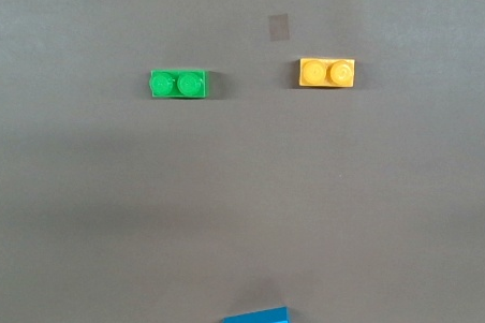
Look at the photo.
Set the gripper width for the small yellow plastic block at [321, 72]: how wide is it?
Looks like 3.2 centimeters.

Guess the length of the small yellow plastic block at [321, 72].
I'd say 6.0 centimeters.

